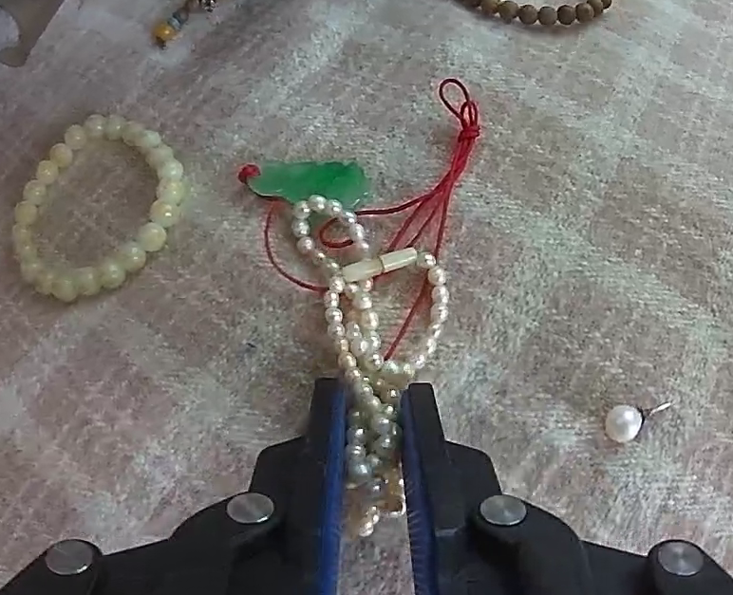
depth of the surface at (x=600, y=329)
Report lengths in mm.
132 mm
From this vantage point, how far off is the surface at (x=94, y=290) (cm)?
14.6 cm
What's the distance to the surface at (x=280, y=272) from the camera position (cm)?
14.4 cm
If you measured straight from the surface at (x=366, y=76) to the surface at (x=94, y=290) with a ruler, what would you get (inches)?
4.0 in
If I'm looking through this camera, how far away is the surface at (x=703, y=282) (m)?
0.134 m
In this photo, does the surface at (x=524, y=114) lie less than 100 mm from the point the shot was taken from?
no
